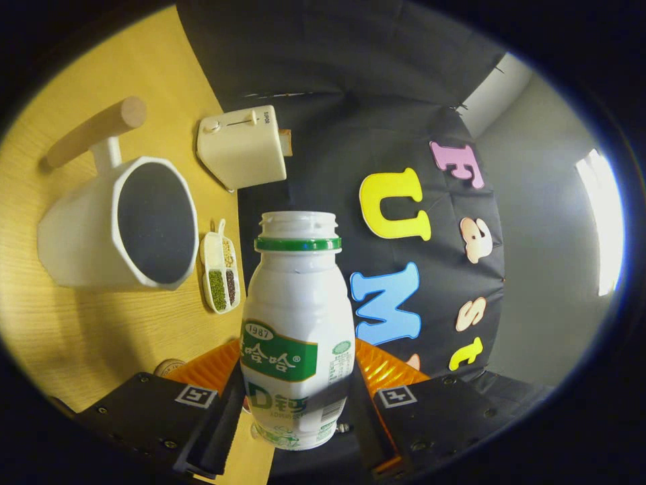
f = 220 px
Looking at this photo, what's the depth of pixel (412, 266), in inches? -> 30.7 inches
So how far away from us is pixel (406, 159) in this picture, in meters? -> 0.804 meters
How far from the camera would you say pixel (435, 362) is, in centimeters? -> 77.4 centimeters
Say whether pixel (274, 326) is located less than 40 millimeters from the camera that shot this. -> No
